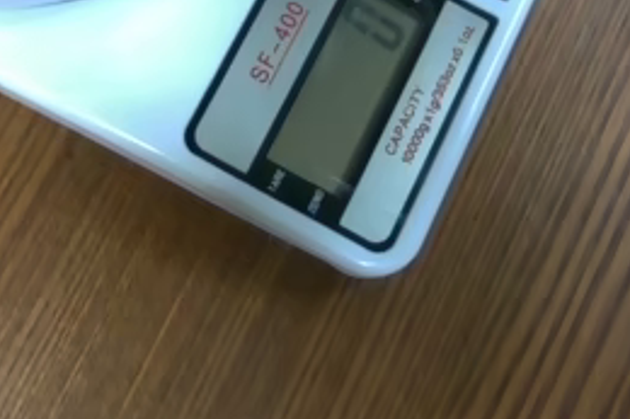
Edge to edge, the display at column 325, row 131 spans 2.1 cm.
The true length of the display at column 325, row 131, not its pixel size, is 5.0 cm.
Taking depth into account, the scale at column 250, row 18 and the display at column 325, row 131 are 3.2 cm apart.
